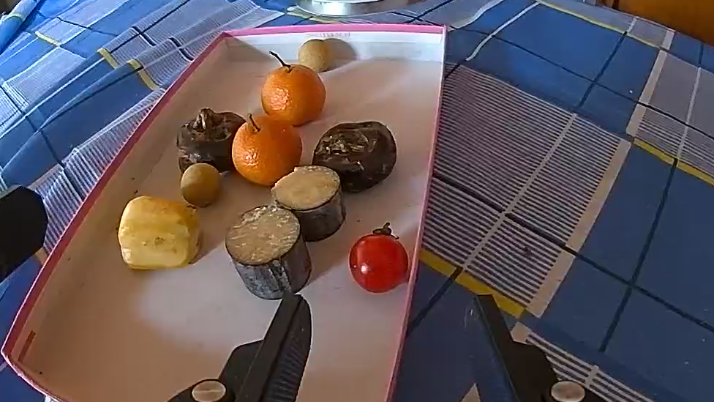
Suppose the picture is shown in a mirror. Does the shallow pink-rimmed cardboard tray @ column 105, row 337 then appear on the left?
no
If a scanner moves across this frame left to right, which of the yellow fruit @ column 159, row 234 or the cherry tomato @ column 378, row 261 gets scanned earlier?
the yellow fruit
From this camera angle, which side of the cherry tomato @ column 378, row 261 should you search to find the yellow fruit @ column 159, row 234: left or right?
left
